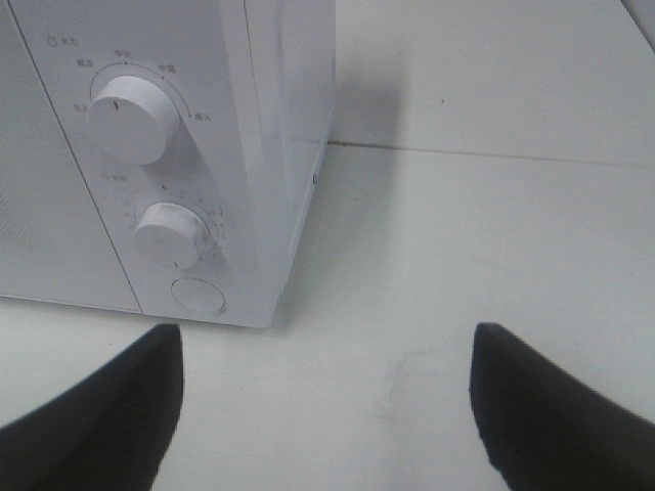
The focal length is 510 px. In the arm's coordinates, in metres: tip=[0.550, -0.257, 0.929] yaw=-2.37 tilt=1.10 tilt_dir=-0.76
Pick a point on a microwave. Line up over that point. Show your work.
Microwave: pixel (165, 123)
Going straight down, the gripper lands: below the image
Error right in the image ≈ -0.074 m
Error up in the image ≈ 0.132 m
Image right, in the arm's axes = (cos(yaw), sin(yaw)) = (cos(-2.37), sin(-2.37)) = (-0.717, -0.697)
Image up, in the arm's axes = (-sin(yaw), cos(yaw)) = (0.697, -0.717)
Move = error right × image right + error up × image up = -0.074 × (-0.717, -0.697) + 0.132 × (0.697, -0.717) = (0.145, -0.043) m
Goal = tip + move = (0.550, -0.257) + (0.145, -0.043) = (0.695, -0.300) m
Length of the move = √(0.145² + (-0.043)²) = 0.151 m
Lined up before the move (within 0.02 m)? 0.151 ≥ 0.02, so no
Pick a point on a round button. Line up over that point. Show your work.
Round button: pixel (197, 296)
Going straight down, the gripper lands: below the image
Error right in the image ≈ -0.093 m
Error up in the image ≈ 0.132 m
Image right, in the arm's axes = (cos(yaw), sin(yaw)) = (cos(-2.37), sin(-2.37)) = (-0.717, -0.697)
Image up, in the arm's axes = (-sin(yaw), cos(yaw)) = (0.697, -0.717)
Move = error right × image right + error up × image up = -0.093 × (-0.717, -0.697) + 0.132 × (0.697, -0.717) = (0.159, -0.030) m
Goal = tip + move = (0.550, -0.257) + (0.159, -0.030) = (0.709, -0.287) m
Length of the move = √(0.159² + (-0.030)²) = 0.162 m
Lined up before the move (within 0.02 m)? 0.162 ≥ 0.02, so no
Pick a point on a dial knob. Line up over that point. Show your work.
Dial knob: pixel (133, 118)
Going straight down, the gripper lands: below the image
Error right in the image ≈ -0.086 m
Error up in the image ≈ 0.130 m
Image right, in the arm's axes = (cos(yaw), sin(yaw)) = (cos(-2.37), sin(-2.37)) = (-0.717, -0.697)
Image up, in the arm's axes = (-sin(yaw), cos(yaw)) = (0.697, -0.717)
Move = error right × image right + error up × image up = -0.086 × (-0.717, -0.697) + 0.130 × (0.697, -0.717) = (0.152, -0.033) m
Goal = tip + move = (0.550, -0.257) + (0.152, -0.033) = (0.702, -0.290) m
Length of the move = √(0.152² + (-0.033)²) = 0.156 m
Lined up before the move (within 0.02 m)? 0.156 ≥ 0.02, so no
